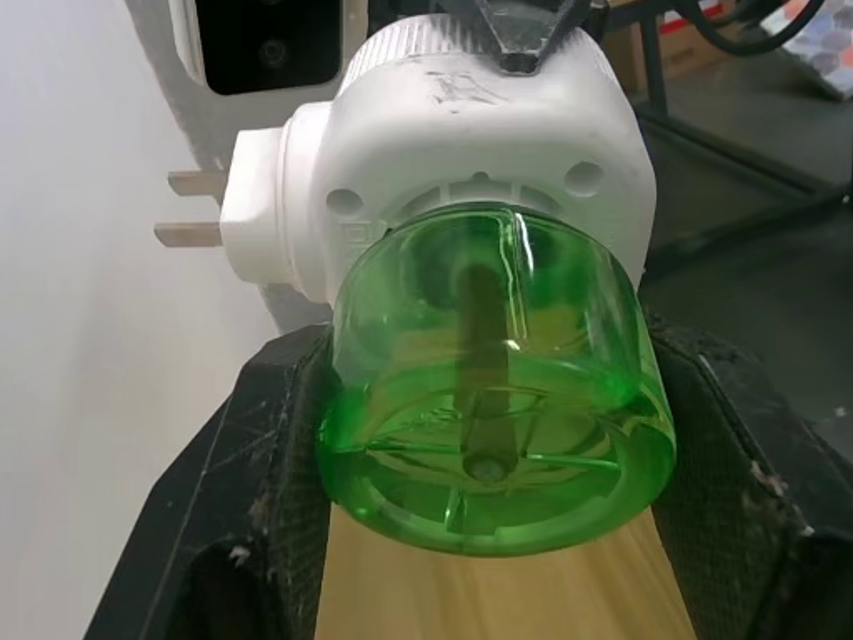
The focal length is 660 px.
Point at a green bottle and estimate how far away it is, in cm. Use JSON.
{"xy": [497, 425], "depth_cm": 7.3}
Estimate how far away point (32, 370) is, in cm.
28.9
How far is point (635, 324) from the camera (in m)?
0.079
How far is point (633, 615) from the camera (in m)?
0.318
